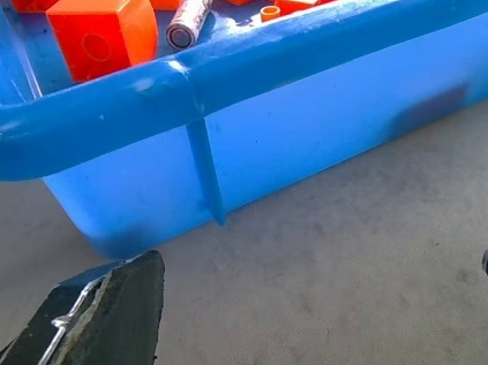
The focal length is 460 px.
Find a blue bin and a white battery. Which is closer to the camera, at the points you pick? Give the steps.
Blue bin: pixel (284, 82), depth ≈ 11.8 cm
White battery: pixel (189, 18), depth ≈ 21.6 cm
Compare the depths: 11.8 < 21.6
Closer to the camera: blue bin
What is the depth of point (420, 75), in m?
0.161
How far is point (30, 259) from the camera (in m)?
0.143
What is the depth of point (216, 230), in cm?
15.6
